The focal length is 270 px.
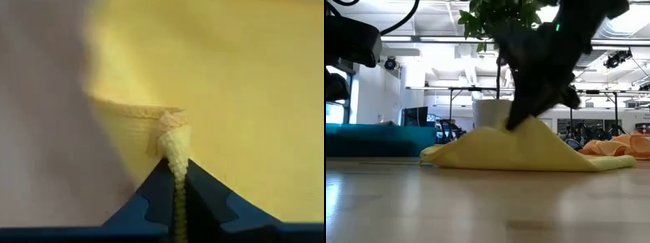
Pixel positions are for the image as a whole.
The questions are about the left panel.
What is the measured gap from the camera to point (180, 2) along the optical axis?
0.18 meters

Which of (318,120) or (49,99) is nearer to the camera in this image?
(318,120)

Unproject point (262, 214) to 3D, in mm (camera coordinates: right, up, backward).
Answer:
(23, -22, -64)

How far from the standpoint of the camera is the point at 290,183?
16.3 centimetres

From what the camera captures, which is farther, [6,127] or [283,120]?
[6,127]

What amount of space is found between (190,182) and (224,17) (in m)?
0.14

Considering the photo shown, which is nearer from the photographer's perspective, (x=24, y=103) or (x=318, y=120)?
(x=318, y=120)

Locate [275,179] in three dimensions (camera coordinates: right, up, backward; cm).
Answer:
(6.8, -3.5, -16.4)

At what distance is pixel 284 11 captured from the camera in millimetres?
177

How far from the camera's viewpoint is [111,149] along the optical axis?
0.17 metres

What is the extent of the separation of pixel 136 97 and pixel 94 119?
31 millimetres

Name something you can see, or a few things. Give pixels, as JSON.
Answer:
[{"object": "yellow towel", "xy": [173, 136]}]

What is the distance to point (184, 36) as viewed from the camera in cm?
18.4

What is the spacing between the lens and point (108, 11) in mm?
193

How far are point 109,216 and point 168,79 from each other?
0.317 ft

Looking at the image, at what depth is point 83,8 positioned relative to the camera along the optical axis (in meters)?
0.20

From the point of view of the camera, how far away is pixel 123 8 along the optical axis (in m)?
0.19

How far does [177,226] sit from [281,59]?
0.13 metres
